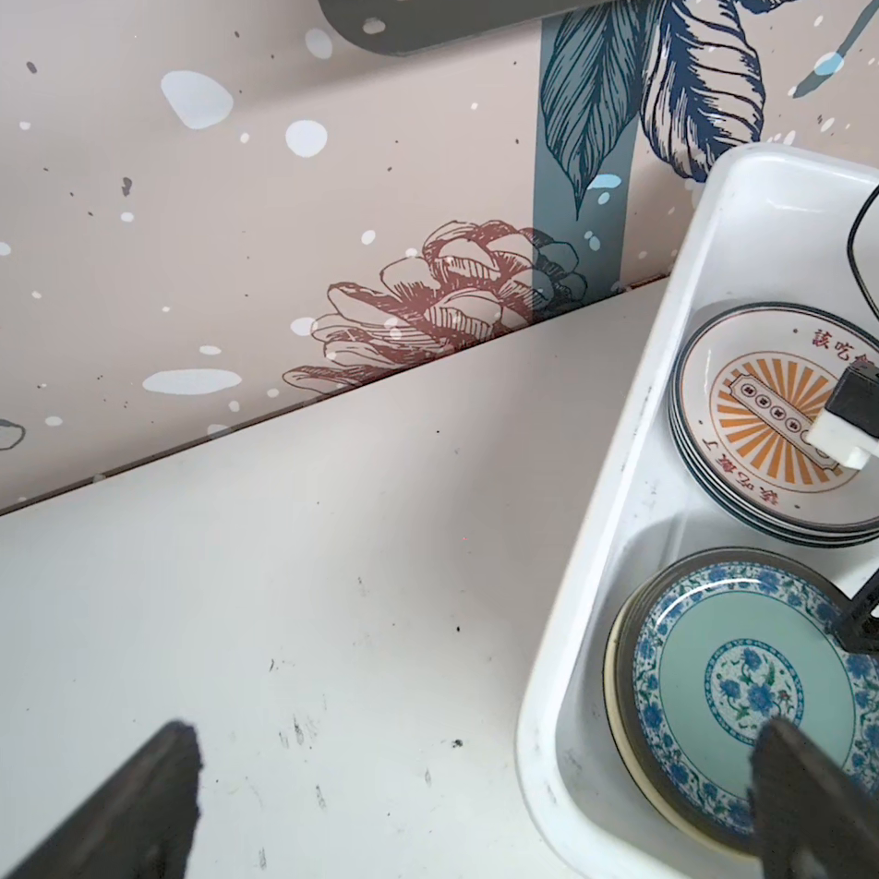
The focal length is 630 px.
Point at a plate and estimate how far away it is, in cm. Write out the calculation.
Position in the image: (724, 653)
Edge pixels: (617, 742), (851, 654)
Span in pixels = √((851 - 617)² + (742 - 654)²) = 250 px
Real span ≈ 14.7 cm
Depth = focal length · real span / span in pixels = 630 · 14.7 / 250 = 37.0 cm
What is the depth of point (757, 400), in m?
0.467
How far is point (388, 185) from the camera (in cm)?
41.3
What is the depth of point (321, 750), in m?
0.377
